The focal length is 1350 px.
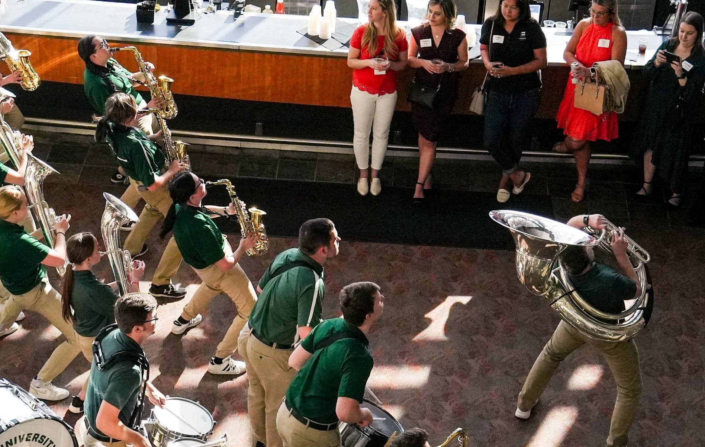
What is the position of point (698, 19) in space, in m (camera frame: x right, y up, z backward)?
(2.11, 1.24, -8.57)

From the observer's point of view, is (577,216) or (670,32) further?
(670,32)

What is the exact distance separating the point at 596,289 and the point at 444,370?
4.76ft

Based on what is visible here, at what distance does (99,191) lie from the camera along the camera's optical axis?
9.27m

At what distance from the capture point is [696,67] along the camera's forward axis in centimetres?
881

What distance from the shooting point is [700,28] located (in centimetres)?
869

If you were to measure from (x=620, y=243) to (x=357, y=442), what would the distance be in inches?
67.9

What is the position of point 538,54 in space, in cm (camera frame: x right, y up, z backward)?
(119, 108, -888)

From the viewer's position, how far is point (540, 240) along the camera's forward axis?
650 cm

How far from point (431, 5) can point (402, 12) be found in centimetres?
122

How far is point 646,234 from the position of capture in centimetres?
907

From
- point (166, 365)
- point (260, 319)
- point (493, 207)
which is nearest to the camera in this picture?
point (260, 319)

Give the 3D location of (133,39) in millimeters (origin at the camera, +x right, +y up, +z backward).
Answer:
(-1511, 1265, -9299)

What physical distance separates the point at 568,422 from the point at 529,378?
1.23 feet

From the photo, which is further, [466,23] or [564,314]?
[466,23]

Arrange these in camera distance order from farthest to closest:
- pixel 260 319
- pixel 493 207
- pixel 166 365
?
pixel 493 207
pixel 166 365
pixel 260 319

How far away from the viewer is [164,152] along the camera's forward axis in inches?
314

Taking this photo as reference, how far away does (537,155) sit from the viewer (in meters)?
9.82

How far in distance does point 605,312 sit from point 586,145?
292cm

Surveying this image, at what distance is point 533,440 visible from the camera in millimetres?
7161

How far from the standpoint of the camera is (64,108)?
9787 millimetres

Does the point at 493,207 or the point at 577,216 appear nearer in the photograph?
the point at 577,216

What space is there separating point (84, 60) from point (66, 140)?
153cm
